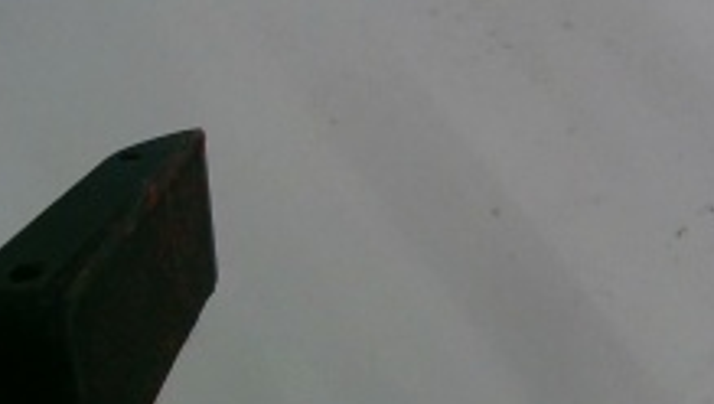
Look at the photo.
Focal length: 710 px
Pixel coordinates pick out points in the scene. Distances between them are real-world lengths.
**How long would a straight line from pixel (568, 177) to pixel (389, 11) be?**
0.092 m

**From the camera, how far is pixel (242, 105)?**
0.270 m

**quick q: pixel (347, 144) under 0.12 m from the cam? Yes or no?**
no

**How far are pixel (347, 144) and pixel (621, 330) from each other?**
0.117 m

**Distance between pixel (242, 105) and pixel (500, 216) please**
0.104 m

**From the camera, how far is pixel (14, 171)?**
0.282 m

